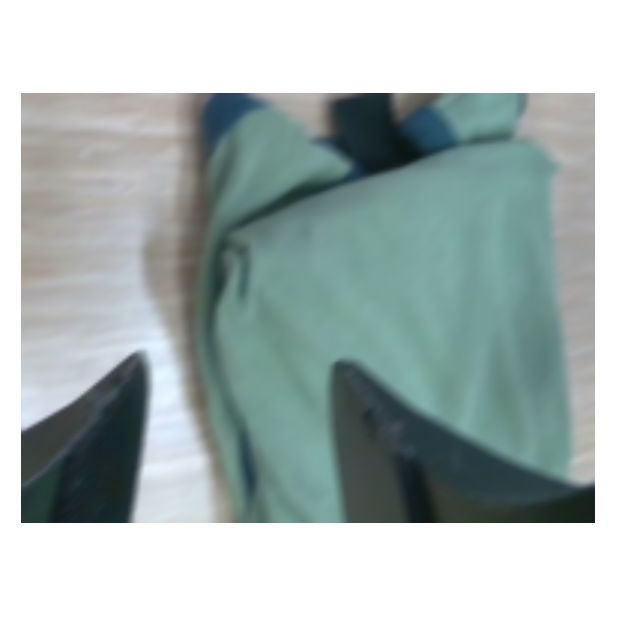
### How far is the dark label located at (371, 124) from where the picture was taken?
27.6 centimetres

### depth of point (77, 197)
21.4 centimetres

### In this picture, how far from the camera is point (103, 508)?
9.8 centimetres

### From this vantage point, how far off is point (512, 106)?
29.5 centimetres

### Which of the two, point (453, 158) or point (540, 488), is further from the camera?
point (453, 158)

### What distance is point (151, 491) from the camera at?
25.2 centimetres

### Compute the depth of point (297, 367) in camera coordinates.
23.7 centimetres

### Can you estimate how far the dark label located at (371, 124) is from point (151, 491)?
18.7 centimetres

